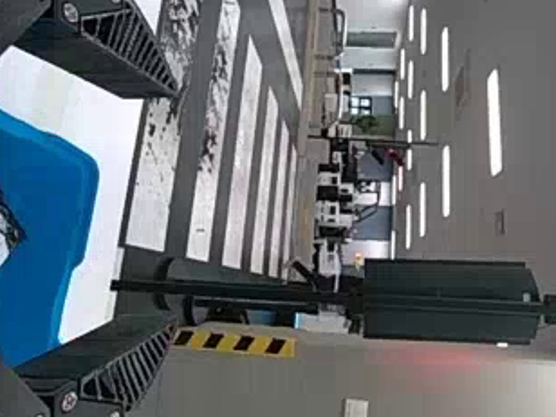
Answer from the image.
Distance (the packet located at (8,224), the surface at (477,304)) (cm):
152.9
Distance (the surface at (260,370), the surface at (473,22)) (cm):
582.2
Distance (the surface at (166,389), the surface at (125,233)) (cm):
101.0
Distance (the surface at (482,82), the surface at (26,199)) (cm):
569.3
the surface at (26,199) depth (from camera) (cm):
44.8
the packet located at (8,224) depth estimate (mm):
408
